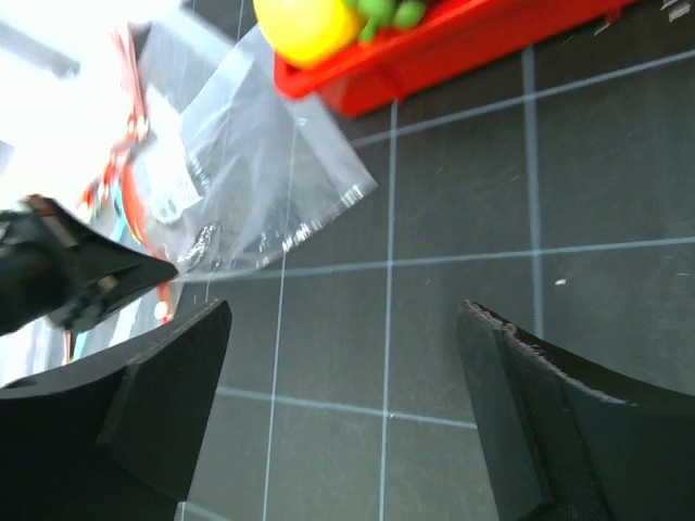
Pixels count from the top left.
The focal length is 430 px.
Prompt: Hey, which is nearer the camera, point (678, 359) or point (147, 257)?
Response: point (678, 359)

Prompt: does point (492, 377) sit further than 0.2 m away from the lens
Write 1 for yes and 0 for no.
Response: 0

Prompt: Can you tell how much farther the camera is from point (599, 42) than from point (199, 339) (m)?
Response: around 0.149 m

Prompt: Report the depth value at point (565, 307). Use m.
Response: around 0.249 m

Prompt: what's the real distance point (492, 377) to point (599, 42)
Use m.
Response: around 0.258 m

